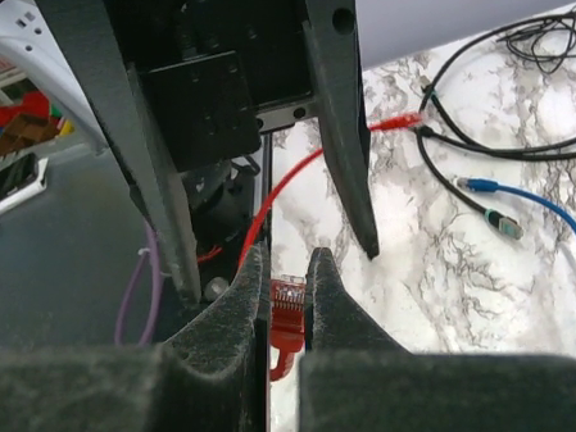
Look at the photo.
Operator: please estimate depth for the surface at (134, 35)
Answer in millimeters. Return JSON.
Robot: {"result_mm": 188}
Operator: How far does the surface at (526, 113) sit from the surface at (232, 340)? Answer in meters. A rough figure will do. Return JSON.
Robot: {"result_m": 0.57}
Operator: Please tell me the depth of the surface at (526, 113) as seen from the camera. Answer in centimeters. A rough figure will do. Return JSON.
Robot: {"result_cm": 56}
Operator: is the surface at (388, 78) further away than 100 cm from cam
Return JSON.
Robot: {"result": false}
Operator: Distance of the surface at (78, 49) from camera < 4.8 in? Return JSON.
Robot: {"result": false}
